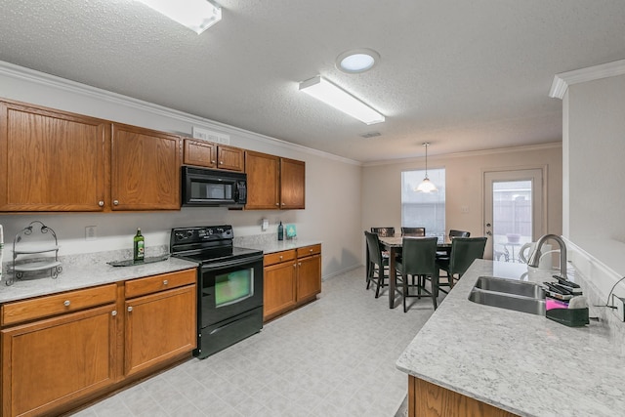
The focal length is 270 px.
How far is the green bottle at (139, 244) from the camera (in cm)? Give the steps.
Opposite edges: (139, 228), (138, 261)
Physical size ~ 31.0 cm
Size in pixels = sqrt((139 - 138)**2 + (261 - 228)**2) = 33 px
Depth = focal length * physical size / size in pixels = 270 * 31.0 / 33 = 253.6 cm
